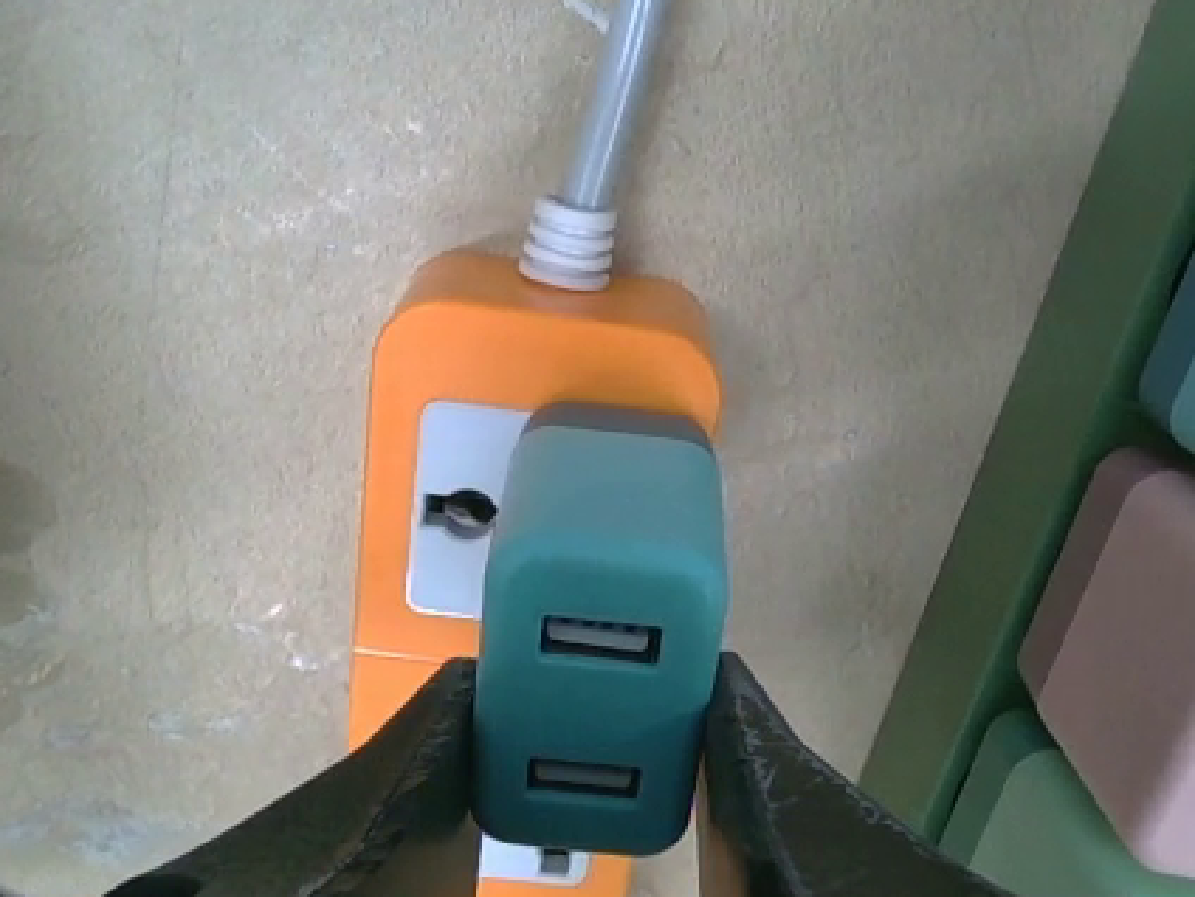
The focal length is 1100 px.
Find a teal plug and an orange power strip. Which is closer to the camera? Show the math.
Teal plug: pixel (607, 579), depth ≈ 11.2 cm
Orange power strip: pixel (483, 339), depth ≈ 14.8 cm
Comparison: 11.2 < 14.8
Answer: teal plug
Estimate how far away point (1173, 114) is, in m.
0.152
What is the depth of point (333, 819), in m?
0.086
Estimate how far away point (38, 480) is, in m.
0.186
